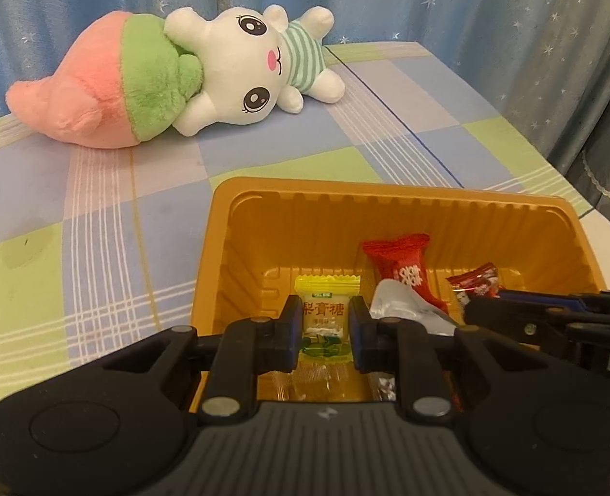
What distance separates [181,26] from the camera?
0.272 m

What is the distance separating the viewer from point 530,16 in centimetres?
53.5

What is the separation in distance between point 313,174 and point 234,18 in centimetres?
17.1

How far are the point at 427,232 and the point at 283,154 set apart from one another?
16.4 cm

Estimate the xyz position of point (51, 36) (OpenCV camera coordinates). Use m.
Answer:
(-0.394, -0.306, 0.372)

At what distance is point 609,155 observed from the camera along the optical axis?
2.824ft

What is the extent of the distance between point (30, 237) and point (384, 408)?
34.4cm

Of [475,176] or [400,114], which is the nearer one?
[475,176]

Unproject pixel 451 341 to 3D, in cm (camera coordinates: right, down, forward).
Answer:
(4.1, 2.7, 9.4)

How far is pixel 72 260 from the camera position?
0.260 meters

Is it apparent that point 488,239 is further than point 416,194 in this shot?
Yes

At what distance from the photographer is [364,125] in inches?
14.72

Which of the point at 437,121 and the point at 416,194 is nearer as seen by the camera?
the point at 416,194

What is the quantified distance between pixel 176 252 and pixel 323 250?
0.116 m

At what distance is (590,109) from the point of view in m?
0.868

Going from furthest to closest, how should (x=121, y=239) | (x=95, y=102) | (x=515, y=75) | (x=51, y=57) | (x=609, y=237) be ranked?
(x=515, y=75) → (x=51, y=57) → (x=609, y=237) → (x=121, y=239) → (x=95, y=102)

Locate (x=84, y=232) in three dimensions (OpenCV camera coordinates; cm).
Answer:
(-19.5, -1.0, 27.6)

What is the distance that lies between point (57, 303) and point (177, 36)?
0.838 ft

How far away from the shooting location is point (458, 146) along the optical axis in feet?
1.188

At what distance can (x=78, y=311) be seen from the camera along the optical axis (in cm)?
23.7

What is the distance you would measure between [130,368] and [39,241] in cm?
27.5

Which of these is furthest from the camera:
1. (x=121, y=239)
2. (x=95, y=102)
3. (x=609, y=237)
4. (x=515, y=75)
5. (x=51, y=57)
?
(x=515, y=75)

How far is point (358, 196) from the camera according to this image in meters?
0.224
